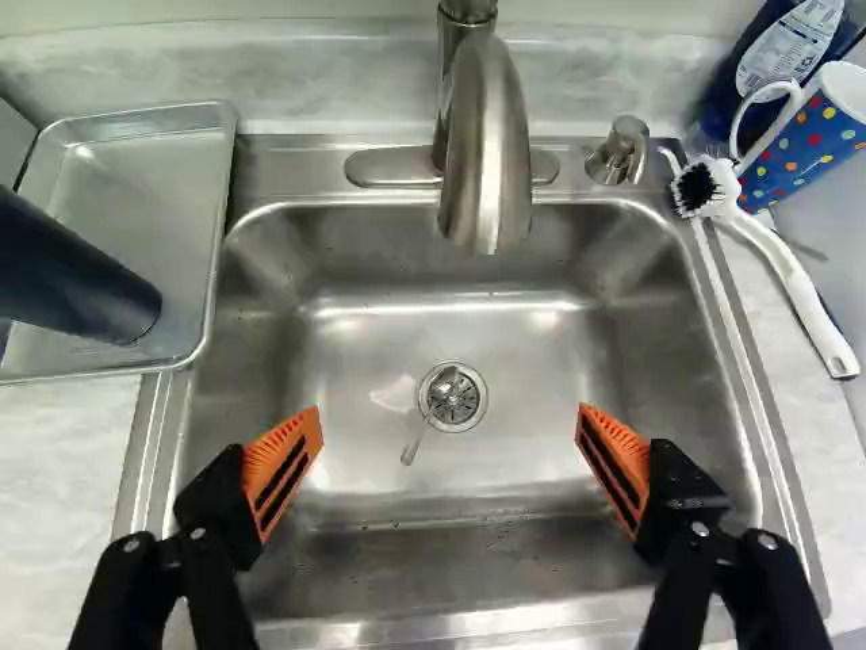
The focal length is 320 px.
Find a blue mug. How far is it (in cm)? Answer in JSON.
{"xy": [805, 148], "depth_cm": 30.4}
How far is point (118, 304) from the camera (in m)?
0.272
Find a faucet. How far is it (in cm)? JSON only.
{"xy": [487, 148], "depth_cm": 15.7}
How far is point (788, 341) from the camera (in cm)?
35.0
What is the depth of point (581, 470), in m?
0.490
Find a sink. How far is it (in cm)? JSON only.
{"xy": [608, 317], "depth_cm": 52.5}
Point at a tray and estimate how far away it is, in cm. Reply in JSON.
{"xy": [142, 205], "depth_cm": 36.0}
